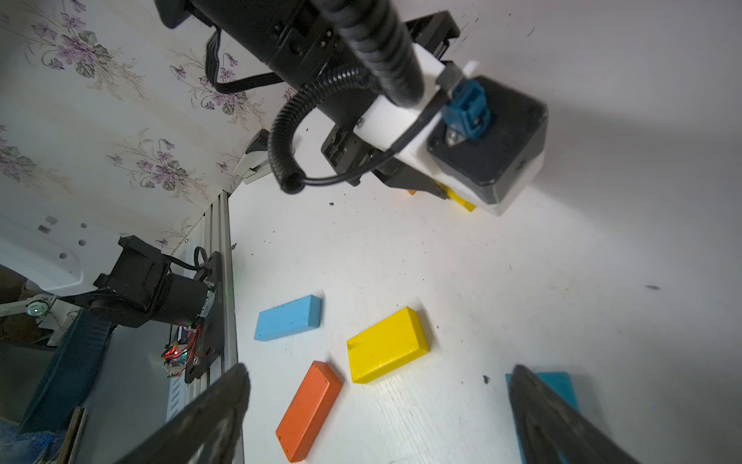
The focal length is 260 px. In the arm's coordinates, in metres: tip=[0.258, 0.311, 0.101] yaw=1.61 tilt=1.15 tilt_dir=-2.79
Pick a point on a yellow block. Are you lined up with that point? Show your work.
Yellow block: at (387, 345)
Going straight down, the gripper lands at: (461, 395)
Offset right in the picture ≈ -0.045 m
Offset up in the picture ≈ 0.030 m
Picture right, in the arm's axes = (cos(yaw), sin(yaw)) = (cos(1.61), sin(1.61)) = (-0.039, 0.999)
Picture up, in the arm's axes = (-sin(yaw), cos(yaw)) = (-0.999, -0.039)
Move = offset right × picture right + offset up × picture up = -0.045 × (-0.039, 0.999) + 0.030 × (-0.999, -0.039) = (-0.028, -0.046) m
Goal = tip + move = (0.258, 0.311) + (-0.028, -0.046) = (0.230, 0.265) m
Distance to move = √((-0.028)² + (-0.046)²) = 0.054 m
Lined up (within 0.02 m)? 0.054 ≥ 0.02, so no
